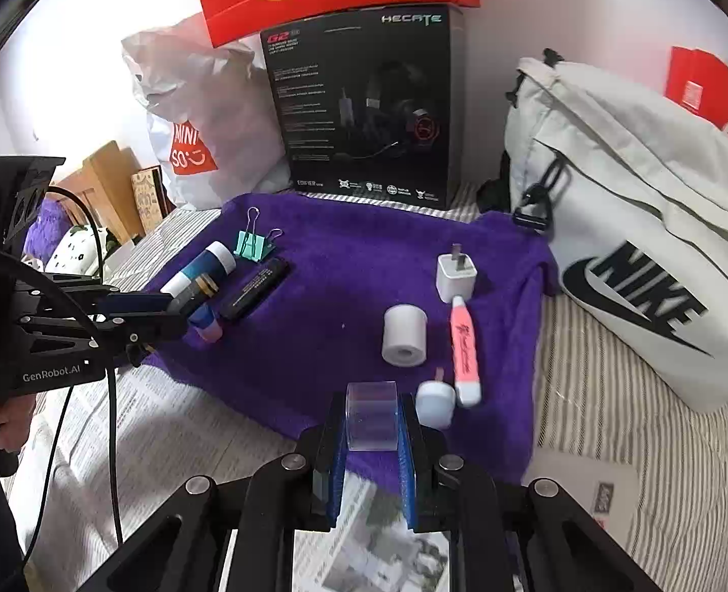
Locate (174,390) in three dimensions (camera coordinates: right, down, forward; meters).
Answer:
(-0.158, 0.074, 0.215)

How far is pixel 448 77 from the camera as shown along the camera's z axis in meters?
0.23

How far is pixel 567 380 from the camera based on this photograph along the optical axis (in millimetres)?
187

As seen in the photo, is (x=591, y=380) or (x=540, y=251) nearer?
(x=591, y=380)

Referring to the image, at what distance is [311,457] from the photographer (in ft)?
0.26

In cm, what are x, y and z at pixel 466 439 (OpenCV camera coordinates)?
(6.1, 8.4, 16.3)

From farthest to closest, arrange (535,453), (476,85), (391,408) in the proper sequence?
(476,85)
(535,453)
(391,408)

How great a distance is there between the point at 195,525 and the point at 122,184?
95.1cm

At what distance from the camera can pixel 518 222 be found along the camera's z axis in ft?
0.71

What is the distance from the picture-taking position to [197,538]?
4.5 centimetres

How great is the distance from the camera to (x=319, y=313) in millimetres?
248

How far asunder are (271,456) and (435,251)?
212 mm

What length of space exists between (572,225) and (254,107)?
35.9 centimetres

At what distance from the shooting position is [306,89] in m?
0.29

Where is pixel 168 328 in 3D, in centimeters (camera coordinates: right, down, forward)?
(-12.0, 1.7, 16.3)

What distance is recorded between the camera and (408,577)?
116 millimetres

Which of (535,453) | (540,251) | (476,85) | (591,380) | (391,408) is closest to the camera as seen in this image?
(391,408)

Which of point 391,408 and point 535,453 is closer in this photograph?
point 391,408

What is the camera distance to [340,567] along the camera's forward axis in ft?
0.41

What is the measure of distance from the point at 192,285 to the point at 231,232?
0.509 ft

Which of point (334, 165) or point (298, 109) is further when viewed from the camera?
point (334, 165)

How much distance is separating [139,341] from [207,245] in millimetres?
182

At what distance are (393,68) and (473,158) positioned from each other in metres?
0.17
